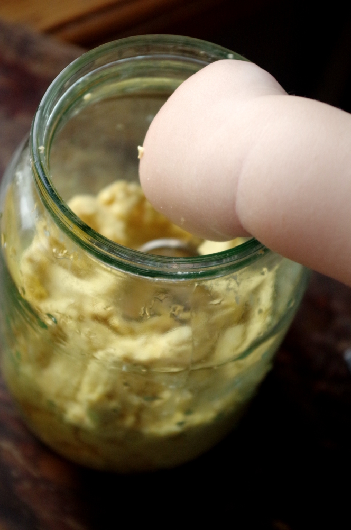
**checking depth order, the surface at (294, 371) or the jar rim nearer the camera? Tell me briefly.**
The jar rim, by the look of it.

**is the camera less than 400 mm away from the surface at (266, 232)**
Yes

**What's the range from the camera to the surface at (15, 267)? Measure in millimetres. No need to be exact. Tell me briefly.**
315 mm, roughly.

